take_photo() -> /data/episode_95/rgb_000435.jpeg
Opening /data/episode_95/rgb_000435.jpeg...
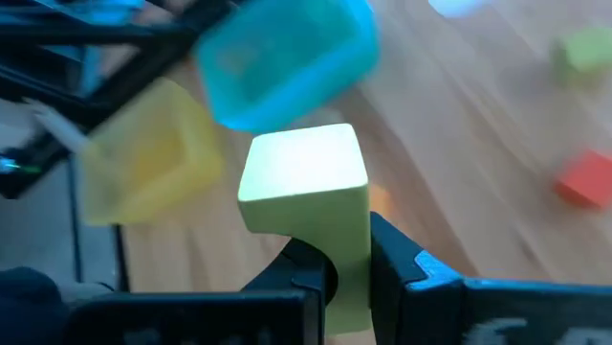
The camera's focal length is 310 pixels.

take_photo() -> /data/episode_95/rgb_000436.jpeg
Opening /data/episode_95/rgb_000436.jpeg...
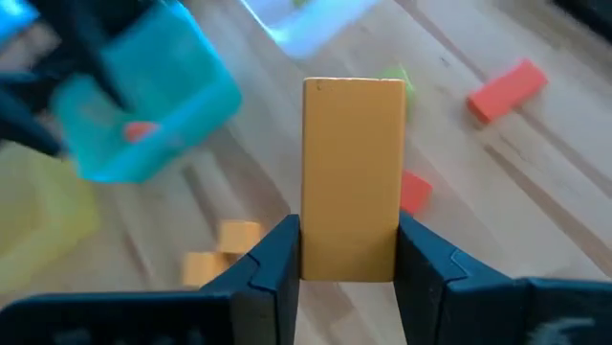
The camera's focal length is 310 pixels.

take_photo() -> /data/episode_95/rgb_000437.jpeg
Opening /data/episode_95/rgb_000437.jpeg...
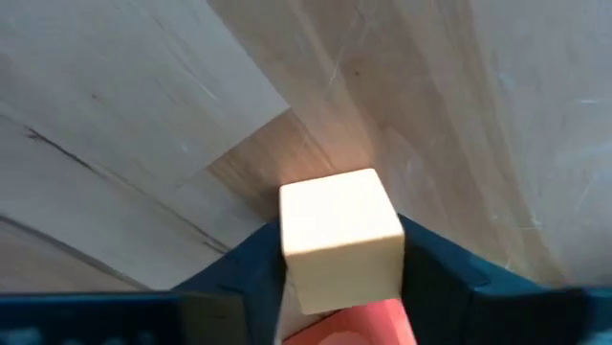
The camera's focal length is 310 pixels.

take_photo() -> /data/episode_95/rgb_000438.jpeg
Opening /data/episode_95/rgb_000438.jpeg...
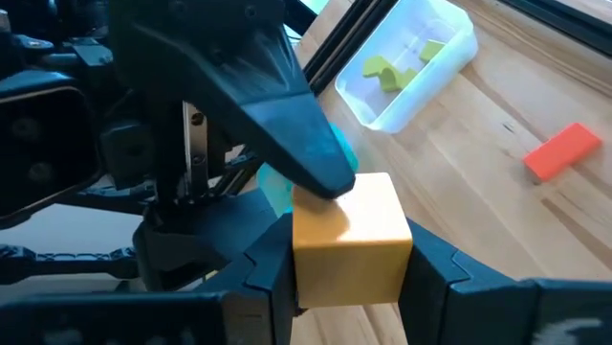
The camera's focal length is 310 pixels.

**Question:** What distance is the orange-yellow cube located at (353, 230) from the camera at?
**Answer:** Around 8.3 cm.

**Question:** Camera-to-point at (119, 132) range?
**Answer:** Around 12.4 cm.

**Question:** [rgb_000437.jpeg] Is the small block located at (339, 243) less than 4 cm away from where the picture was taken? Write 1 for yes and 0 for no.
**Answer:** 0

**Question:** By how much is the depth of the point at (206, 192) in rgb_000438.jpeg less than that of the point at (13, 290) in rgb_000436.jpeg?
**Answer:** 23.2 cm.

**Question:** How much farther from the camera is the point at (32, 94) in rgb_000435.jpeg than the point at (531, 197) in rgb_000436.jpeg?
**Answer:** 17.4 cm.

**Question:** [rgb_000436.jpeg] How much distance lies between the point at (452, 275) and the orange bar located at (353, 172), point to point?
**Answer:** Around 3.8 cm.

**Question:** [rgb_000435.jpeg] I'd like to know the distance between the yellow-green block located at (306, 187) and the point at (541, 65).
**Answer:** Around 29.6 cm.

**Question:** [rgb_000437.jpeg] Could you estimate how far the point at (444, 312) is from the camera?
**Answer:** Around 6.9 cm.

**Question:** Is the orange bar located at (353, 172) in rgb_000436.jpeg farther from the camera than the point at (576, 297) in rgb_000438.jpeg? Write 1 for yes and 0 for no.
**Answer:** 1

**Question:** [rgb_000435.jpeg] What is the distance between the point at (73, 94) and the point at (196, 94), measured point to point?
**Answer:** Around 20.2 cm.

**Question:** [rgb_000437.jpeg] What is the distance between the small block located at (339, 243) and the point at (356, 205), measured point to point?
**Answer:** Around 1.4 cm.

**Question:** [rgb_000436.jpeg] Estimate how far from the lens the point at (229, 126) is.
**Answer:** Around 36.1 cm.

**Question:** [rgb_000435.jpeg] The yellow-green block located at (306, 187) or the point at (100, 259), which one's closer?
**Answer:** The yellow-green block located at (306, 187).

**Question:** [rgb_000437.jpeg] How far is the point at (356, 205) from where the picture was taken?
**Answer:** Around 8.9 cm.

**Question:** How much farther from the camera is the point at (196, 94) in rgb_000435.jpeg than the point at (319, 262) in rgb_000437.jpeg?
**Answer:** 37.4 cm.

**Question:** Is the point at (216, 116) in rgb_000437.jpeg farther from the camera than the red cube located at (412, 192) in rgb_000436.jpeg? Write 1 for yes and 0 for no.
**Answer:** 0

